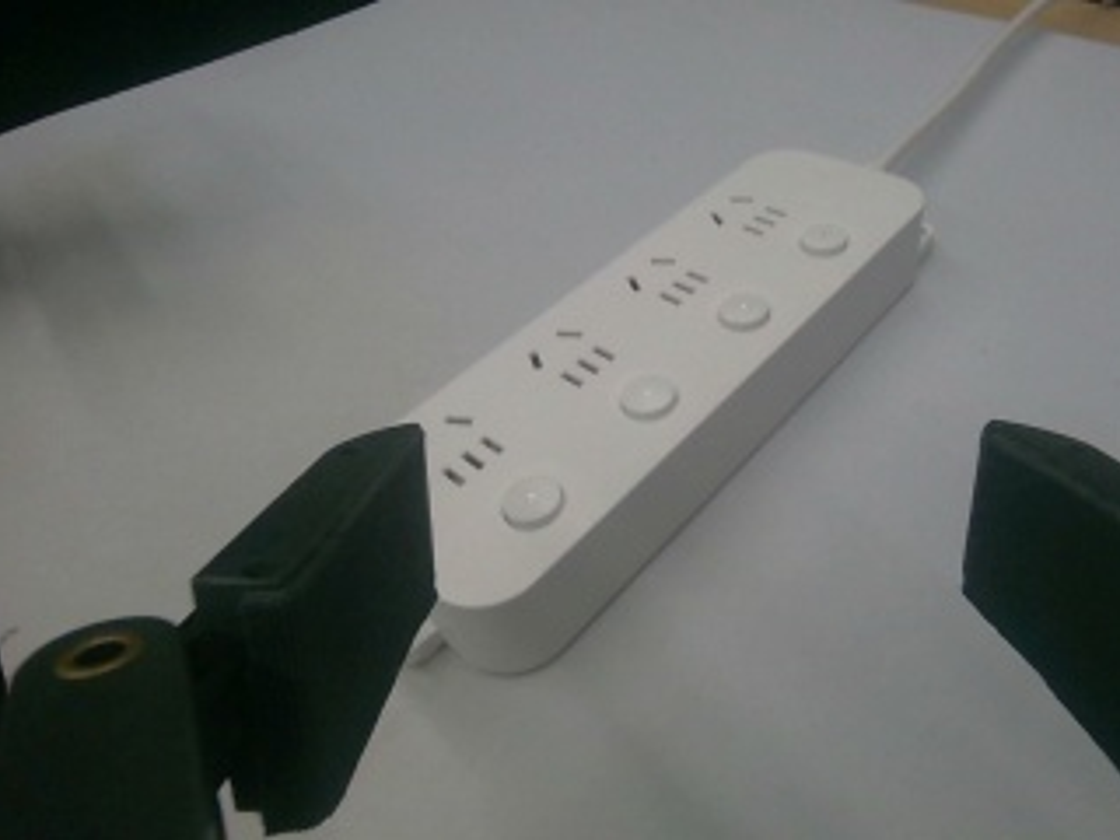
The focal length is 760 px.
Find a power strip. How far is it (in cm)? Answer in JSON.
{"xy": [596, 428], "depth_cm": 19.3}
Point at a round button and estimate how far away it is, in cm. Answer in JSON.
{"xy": [533, 498], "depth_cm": 17.8}
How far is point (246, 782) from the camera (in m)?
0.07
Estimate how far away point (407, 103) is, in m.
0.43
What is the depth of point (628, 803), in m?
0.16
